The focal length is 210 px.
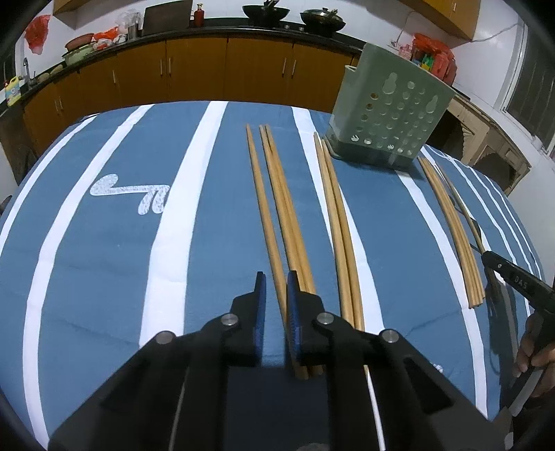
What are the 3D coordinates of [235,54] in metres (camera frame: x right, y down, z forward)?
(-0.242, -1.004, 0.932)

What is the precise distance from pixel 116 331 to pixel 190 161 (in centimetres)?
16.8

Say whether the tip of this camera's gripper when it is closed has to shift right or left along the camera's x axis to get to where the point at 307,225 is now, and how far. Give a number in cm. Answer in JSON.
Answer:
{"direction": "right", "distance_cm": 2.4}

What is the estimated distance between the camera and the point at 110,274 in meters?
0.115

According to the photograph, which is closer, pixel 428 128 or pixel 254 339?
pixel 254 339

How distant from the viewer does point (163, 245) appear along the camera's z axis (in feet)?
0.453

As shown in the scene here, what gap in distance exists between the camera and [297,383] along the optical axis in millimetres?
98

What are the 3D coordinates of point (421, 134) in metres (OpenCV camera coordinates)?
(0.187, -0.119, 0.211)

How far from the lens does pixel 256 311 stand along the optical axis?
0.085 metres

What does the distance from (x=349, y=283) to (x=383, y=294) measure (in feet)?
0.107

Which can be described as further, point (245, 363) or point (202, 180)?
point (202, 180)

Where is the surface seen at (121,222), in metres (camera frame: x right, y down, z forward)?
(-0.128, -0.004, 0.142)

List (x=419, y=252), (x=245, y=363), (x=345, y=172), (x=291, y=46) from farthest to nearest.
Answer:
(x=291, y=46) → (x=345, y=172) → (x=419, y=252) → (x=245, y=363)

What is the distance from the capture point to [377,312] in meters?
0.132

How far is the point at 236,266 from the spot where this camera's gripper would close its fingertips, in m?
0.029

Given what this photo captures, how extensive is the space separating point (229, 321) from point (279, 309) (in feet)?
0.181

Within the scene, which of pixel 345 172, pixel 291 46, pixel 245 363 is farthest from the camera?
pixel 291 46

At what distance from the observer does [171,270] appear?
0.421 feet

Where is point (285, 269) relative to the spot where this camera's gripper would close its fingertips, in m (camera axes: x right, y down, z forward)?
(0.006, -0.006, 0.014)

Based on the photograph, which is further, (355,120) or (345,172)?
(345,172)

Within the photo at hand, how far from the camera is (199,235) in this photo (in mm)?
149

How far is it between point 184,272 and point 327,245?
4.19 inches

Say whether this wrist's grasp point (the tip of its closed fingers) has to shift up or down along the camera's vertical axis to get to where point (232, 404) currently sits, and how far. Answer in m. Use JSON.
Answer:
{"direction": "down", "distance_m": 0.063}

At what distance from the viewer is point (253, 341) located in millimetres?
68

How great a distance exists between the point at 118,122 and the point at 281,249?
32.2 centimetres

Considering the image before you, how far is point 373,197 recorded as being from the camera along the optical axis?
0.684ft

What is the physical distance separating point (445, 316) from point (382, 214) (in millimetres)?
120
